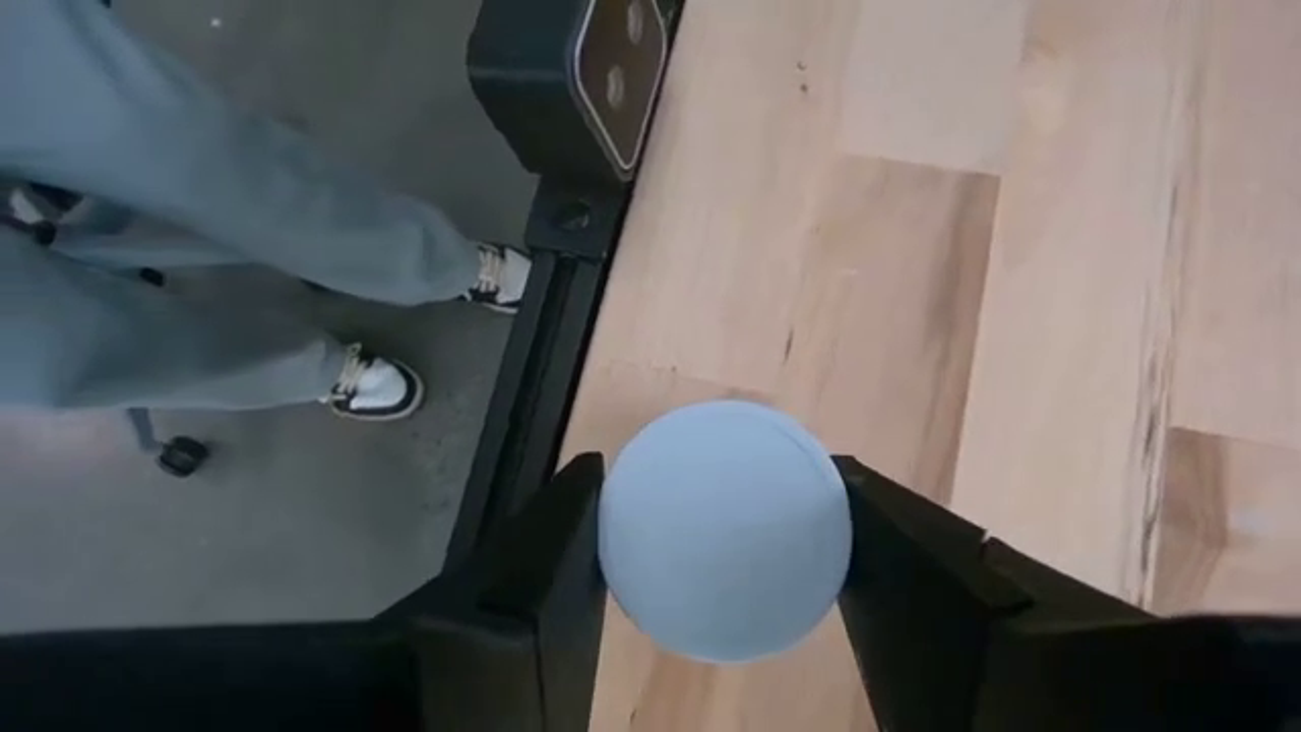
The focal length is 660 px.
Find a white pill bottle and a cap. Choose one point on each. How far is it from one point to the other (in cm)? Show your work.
White pill bottle: at (724, 531), depth ≈ 8.9 cm
Cap: at (618, 580), depth ≈ 8.8 cm
Gap in the image plane ≈ 1.6 cm
Depth gap = 8.9 − 8.8 = 0.1 cm
Straight-line distance = √(gap in the image plane² + depth gap²) = √(1.6² + 0.1²) = 1.6 cm
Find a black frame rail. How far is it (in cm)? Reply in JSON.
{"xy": [533, 387], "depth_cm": 17.8}
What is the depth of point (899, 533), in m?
0.076
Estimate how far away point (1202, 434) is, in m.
0.150
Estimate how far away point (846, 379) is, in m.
0.166
